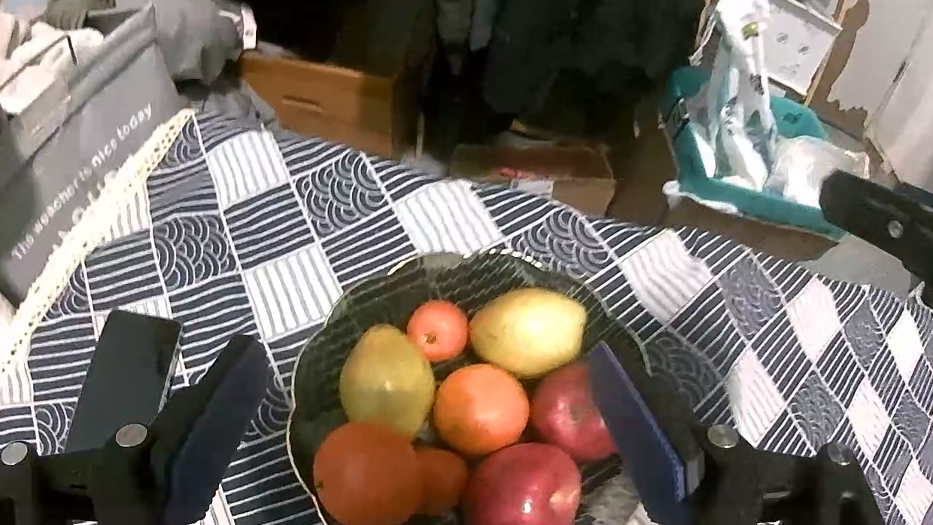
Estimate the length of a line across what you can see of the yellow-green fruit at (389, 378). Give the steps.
Actual size ≈ 6.1 cm
Endpoints: (343, 366), (434, 390)
Apparent size = √((434 - 343)² + (390 - 366)²) = 94 px
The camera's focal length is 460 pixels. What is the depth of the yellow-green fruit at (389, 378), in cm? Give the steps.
Distance from the camera = focal length · actual size / apparent size = 460 · 6.1 / 94 = 29.9 cm
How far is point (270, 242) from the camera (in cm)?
39.6
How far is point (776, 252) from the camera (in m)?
0.570
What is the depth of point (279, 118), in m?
0.925
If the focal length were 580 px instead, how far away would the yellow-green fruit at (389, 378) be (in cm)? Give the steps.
Distance from the camera = focal length · actual size / apparent size = 580 · 6.1 / 94 = 37.6 cm
